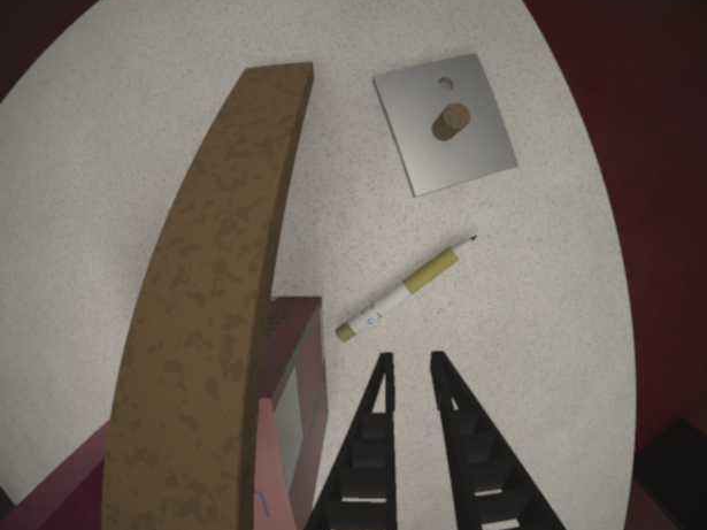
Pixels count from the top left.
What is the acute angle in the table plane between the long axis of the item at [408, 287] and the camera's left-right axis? approx. 37 deg
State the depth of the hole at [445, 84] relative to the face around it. approx. 0.8 centimetres
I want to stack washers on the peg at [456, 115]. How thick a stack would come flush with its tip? approx. 3.0 centimetres
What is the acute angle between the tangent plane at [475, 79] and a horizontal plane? approx. 0 deg
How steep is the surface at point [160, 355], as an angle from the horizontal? approx. 42 deg
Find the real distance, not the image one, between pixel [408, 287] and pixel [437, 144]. approx. 8.2 centimetres
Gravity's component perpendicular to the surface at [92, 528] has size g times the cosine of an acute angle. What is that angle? approx. 90 deg
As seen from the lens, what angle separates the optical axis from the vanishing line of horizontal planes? approx. 81 deg
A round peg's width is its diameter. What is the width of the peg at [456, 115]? approx. 1.3 centimetres
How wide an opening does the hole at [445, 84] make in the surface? approx. 0.9 centimetres
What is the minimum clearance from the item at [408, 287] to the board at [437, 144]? approx. 3.1 centimetres
